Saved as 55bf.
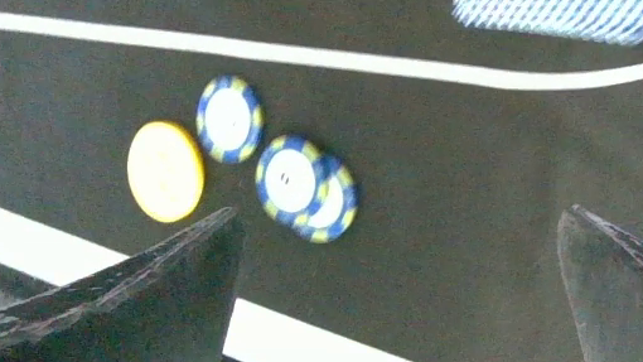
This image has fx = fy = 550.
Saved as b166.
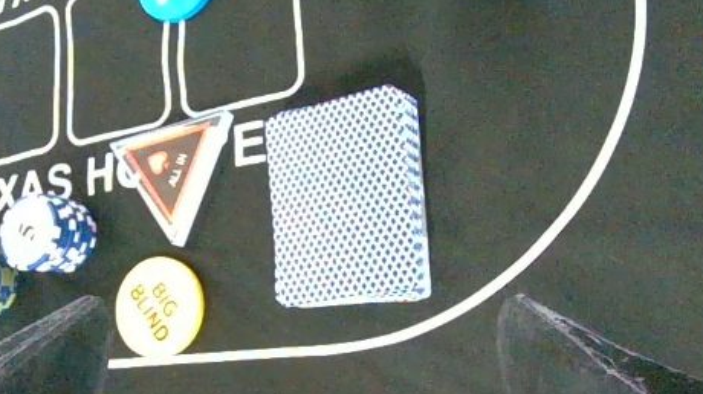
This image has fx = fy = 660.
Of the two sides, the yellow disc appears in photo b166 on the left.
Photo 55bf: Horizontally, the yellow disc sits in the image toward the left.
